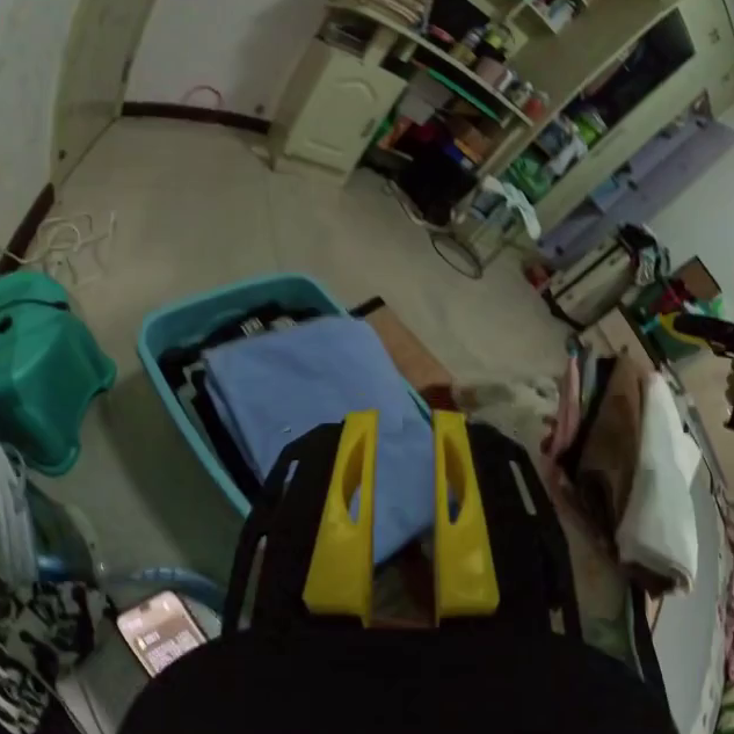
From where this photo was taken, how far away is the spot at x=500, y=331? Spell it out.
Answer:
seven feet
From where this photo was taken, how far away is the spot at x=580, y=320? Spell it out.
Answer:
nine feet
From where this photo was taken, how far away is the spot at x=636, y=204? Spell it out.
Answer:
eight feet
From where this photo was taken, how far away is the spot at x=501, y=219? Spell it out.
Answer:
eight feet
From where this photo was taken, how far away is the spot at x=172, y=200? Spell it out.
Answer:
four feet
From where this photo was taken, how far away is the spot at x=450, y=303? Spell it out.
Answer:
six feet
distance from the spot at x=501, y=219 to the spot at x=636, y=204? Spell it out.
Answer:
six feet
